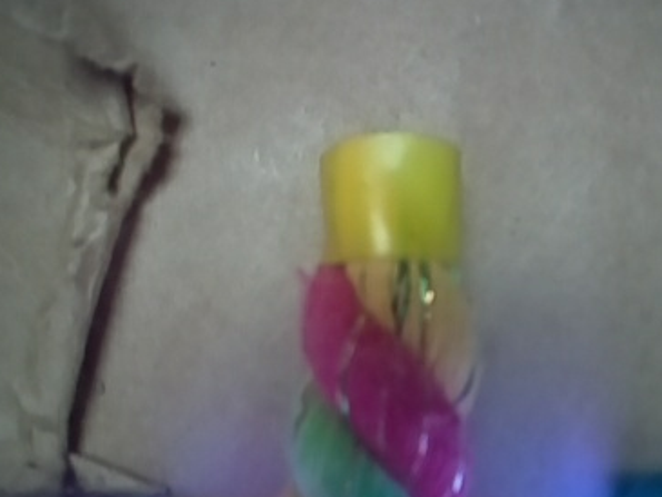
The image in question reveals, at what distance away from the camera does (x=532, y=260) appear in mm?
66

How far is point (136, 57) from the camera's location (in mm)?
71

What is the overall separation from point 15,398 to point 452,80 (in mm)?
60

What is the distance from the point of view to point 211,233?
0.222 feet

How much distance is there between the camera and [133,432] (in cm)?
6.4

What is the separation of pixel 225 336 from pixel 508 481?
0.035 metres

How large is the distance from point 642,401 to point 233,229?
1.95 inches

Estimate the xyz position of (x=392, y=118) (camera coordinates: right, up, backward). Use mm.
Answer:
(7, 15, -69)

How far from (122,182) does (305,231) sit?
2.0 centimetres

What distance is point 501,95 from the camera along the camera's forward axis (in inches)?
2.73

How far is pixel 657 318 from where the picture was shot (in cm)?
6.4

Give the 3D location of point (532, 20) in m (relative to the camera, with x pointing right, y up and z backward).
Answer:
(0.023, 0.027, -0.070)

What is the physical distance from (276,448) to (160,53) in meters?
0.047

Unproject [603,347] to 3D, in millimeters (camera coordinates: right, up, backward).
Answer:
(30, -11, -64)

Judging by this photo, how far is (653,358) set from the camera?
0.207 feet

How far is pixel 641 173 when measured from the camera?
2.63 inches

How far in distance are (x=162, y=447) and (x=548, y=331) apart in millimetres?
44

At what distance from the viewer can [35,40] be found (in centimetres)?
6.9
